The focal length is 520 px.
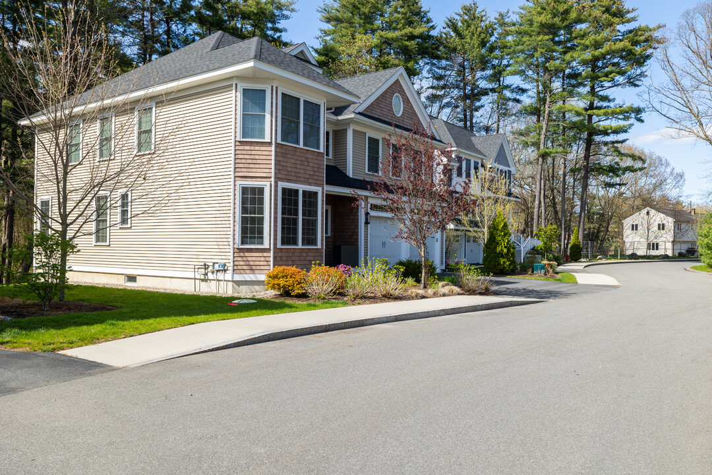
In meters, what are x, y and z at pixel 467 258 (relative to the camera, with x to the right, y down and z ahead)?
(7.26, 1.40, 34.09)

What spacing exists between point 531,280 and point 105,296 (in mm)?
18050

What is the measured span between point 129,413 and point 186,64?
1461cm

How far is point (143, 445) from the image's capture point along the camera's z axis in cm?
423

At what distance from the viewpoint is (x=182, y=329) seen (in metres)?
9.27

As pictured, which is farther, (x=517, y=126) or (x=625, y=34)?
(x=517, y=126)

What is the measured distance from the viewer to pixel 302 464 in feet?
12.8

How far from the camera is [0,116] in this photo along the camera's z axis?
22391 mm

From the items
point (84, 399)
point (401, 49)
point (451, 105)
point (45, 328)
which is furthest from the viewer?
point (451, 105)

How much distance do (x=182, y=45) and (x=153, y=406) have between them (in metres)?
32.7

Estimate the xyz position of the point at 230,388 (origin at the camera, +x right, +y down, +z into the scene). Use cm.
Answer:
(-143, 172, 595)

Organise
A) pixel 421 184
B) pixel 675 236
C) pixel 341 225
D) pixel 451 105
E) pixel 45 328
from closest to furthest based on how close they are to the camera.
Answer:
pixel 45 328 < pixel 421 184 < pixel 341 225 < pixel 451 105 < pixel 675 236

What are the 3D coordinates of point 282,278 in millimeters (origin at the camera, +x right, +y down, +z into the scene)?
(-2032, 1121, 14430)

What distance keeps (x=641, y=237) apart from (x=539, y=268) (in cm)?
5609

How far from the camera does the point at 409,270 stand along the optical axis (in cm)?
1803

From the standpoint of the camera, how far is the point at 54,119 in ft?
38.2

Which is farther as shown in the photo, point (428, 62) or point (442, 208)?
point (428, 62)

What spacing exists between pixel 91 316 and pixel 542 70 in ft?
131

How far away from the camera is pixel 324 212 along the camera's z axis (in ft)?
57.2

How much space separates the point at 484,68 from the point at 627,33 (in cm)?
1168

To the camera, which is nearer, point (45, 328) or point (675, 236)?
point (45, 328)

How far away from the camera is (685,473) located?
383cm

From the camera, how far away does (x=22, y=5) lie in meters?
22.0
